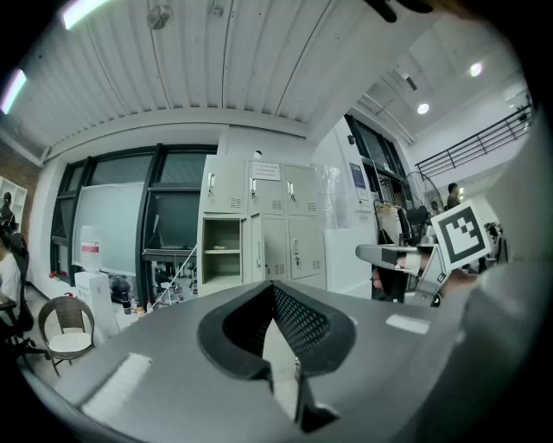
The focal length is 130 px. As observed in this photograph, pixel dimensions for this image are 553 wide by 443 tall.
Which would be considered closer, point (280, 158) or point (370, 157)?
point (280, 158)

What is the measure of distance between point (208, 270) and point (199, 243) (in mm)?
349

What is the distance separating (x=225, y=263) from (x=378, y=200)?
259.0cm

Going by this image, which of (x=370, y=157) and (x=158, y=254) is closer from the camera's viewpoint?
(x=158, y=254)

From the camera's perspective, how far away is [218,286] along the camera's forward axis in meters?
0.721

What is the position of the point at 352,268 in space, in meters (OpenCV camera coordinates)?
(0.657, 0.406, 0.975)

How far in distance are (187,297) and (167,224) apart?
0.942 m

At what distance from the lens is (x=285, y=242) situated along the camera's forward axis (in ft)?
2.934

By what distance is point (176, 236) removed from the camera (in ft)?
4.605

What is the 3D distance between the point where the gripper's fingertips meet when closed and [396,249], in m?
0.155

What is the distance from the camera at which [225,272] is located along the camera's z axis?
1.075 meters

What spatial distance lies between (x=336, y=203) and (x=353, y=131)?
11.196 feet

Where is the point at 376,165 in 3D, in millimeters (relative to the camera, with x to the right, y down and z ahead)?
(2680, -1466, 2810)

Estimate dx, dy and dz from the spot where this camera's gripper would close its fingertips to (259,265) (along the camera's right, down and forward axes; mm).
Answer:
(-85, 163, 503)

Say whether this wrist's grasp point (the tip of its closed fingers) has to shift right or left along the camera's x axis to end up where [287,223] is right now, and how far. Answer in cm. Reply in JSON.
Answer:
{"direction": "right", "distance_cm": 7.7}

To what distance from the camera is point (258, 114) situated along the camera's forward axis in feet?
4.859

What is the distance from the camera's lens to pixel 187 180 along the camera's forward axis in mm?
1550

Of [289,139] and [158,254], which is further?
[289,139]

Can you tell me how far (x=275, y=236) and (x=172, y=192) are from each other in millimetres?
1462

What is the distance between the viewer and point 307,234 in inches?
37.75

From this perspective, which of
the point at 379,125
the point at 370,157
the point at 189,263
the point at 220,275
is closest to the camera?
the point at 220,275

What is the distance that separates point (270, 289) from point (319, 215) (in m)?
1.007

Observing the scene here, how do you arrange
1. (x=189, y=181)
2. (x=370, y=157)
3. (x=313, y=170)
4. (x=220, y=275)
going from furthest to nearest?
(x=370, y=157) → (x=189, y=181) → (x=313, y=170) → (x=220, y=275)

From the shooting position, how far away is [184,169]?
1.554 meters

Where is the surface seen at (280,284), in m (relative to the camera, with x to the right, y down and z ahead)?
(0.004, 0.051, 0.099)

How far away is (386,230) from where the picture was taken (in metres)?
1.855

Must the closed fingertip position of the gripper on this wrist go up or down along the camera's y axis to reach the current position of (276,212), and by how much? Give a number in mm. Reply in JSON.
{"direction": "up", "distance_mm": 113}
